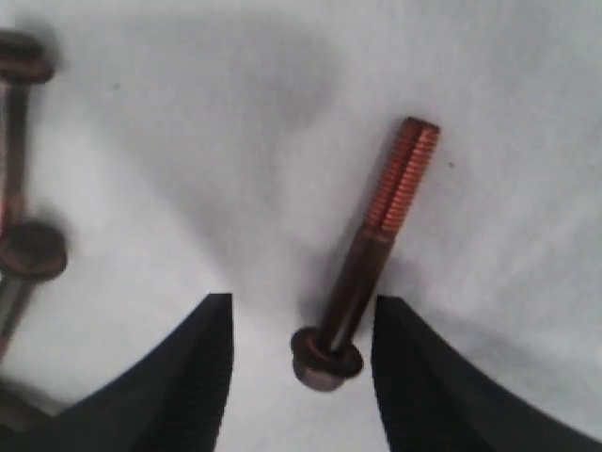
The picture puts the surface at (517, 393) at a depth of 124 millimeters.
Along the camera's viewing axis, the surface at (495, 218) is 112 millimeters out.
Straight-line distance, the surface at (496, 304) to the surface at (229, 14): 97 millimeters.
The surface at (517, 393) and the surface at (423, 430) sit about 60 millimeters from each other.
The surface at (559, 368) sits 119 millimeters from the camera.
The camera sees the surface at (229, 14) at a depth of 112 millimeters.
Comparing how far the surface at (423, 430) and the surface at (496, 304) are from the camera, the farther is the surface at (496, 304).
